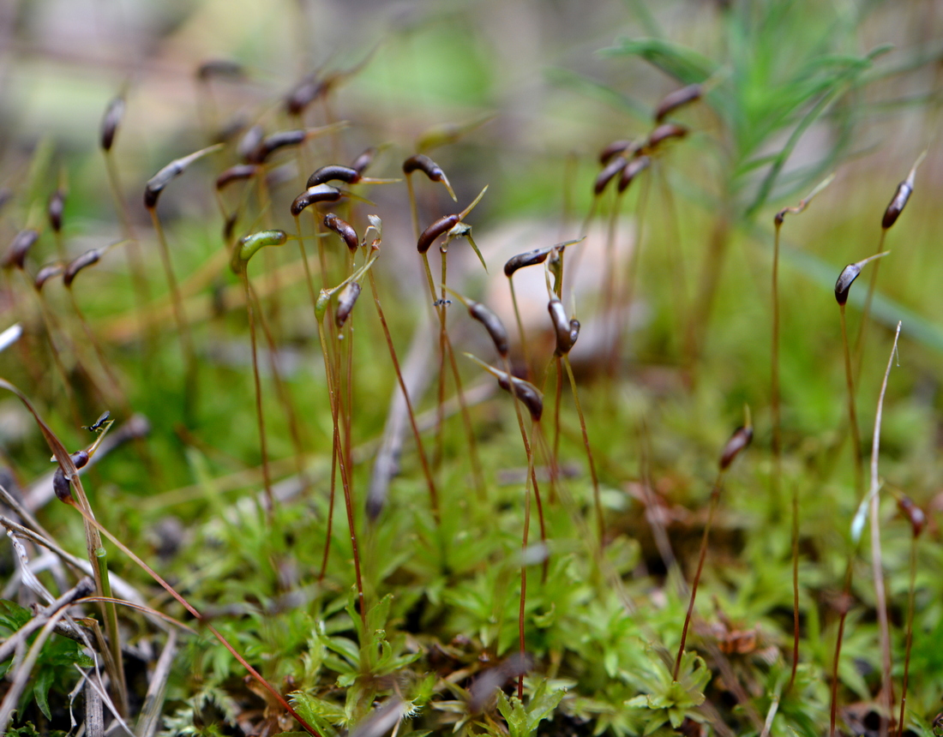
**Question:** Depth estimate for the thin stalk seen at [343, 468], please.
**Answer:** Approx. 2.0 in

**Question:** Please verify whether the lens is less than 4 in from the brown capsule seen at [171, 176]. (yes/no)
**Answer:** Yes

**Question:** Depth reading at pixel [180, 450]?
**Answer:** Approx. 2.6 in

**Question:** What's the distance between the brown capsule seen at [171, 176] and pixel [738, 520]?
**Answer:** Approx. 1.6 in

